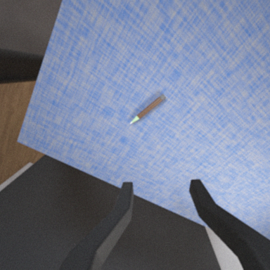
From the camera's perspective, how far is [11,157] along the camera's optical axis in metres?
1.602

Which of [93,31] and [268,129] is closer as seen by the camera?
[93,31]

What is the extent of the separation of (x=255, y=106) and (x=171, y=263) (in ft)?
2.422

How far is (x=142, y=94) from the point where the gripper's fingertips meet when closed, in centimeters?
22.0

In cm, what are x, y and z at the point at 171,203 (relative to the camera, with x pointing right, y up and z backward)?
(13.5, -24.5, -43.0)

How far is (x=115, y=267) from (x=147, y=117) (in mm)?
551

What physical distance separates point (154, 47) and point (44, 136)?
0.327m

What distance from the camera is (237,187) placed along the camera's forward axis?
14.61 inches

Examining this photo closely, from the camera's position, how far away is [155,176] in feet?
1.234

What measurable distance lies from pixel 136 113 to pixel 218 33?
0.710 feet

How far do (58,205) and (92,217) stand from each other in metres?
0.140

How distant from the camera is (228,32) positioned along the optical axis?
0.660 ft

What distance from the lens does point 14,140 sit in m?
1.488

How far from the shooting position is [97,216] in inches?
21.99

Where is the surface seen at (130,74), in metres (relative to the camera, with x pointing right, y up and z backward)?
(-0.004, 0.124, -0.253)

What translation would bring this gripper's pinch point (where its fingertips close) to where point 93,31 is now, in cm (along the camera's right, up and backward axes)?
(-9.0, 22.0, -14.1)

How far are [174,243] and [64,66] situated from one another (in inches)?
34.71

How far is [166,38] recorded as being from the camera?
0.218 m

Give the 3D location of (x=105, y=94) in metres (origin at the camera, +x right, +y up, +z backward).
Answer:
(-0.058, 0.088, -0.277)

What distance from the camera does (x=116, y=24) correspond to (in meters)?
0.220

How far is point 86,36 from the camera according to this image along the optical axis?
0.766 ft

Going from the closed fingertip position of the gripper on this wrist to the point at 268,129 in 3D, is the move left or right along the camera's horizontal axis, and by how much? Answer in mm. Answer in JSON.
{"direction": "right", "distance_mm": 327}
